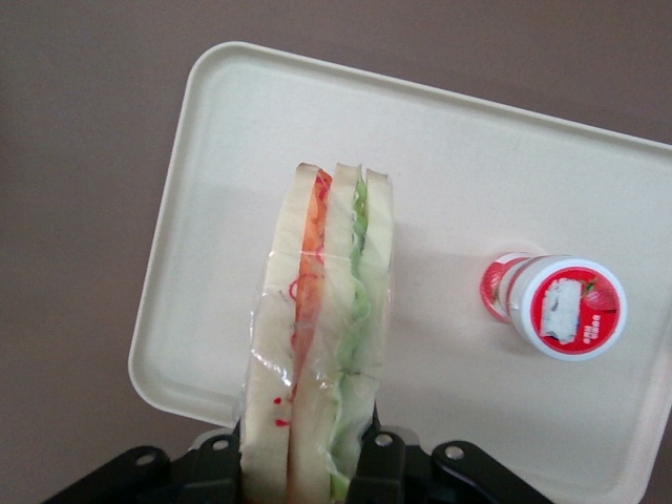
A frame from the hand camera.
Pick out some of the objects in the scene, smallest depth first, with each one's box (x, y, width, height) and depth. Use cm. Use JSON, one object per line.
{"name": "red and white jar", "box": [480, 253, 147, 108], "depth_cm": 20.4}
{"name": "white tray", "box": [129, 43, 543, 461], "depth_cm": 28.2}

